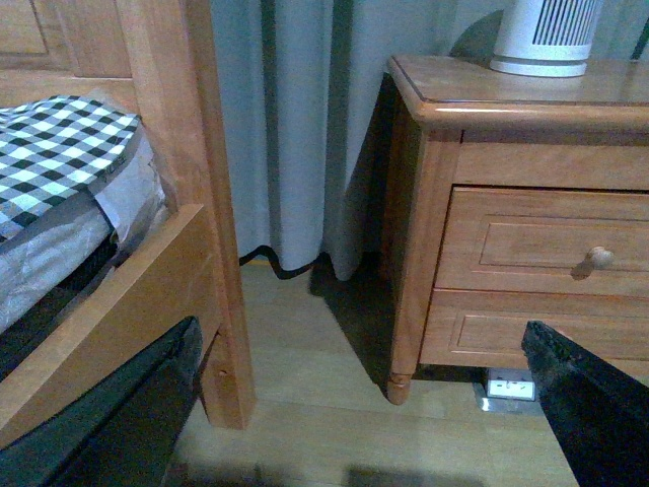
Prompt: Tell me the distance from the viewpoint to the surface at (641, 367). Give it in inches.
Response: Its depth is about 22.5 in.

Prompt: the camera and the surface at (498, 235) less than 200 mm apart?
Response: No.

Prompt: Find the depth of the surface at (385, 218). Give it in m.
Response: Maybe 0.822 m.

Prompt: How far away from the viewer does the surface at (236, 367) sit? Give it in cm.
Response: 55.5 cm, roughly.

